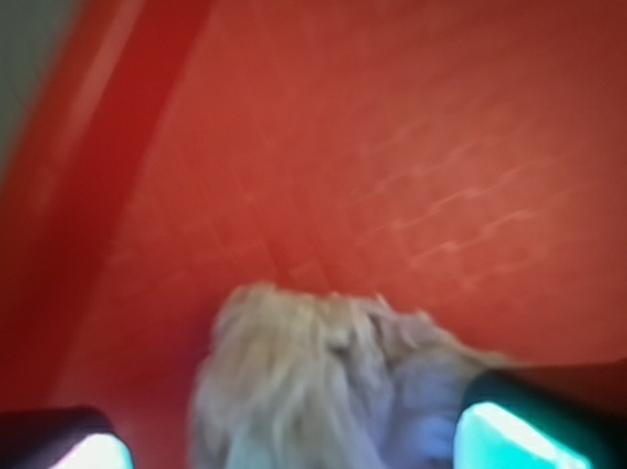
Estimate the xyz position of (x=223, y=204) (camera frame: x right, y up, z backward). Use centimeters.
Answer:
(-2.2, 0.8, -10.9)

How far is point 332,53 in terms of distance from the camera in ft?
0.377

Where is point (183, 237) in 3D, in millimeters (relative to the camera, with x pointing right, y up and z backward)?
(-32, -1, -108)

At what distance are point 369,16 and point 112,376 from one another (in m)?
0.113

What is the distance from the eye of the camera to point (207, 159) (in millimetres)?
110

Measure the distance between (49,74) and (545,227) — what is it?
5.30 inches

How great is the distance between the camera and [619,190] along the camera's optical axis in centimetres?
11.7

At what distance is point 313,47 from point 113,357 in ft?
0.307

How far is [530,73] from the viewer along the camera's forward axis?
4.64 inches

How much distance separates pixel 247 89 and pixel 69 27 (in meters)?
0.050

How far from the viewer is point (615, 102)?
119 mm

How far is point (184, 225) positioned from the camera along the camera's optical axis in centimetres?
10.8

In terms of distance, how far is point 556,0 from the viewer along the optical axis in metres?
0.120

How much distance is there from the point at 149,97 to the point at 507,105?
0.303 ft

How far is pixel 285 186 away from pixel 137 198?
0.123ft

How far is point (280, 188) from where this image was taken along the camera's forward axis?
111 mm

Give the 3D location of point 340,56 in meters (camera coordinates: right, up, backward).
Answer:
(0.007, 0.046, -0.115)

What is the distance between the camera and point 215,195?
10.9 centimetres
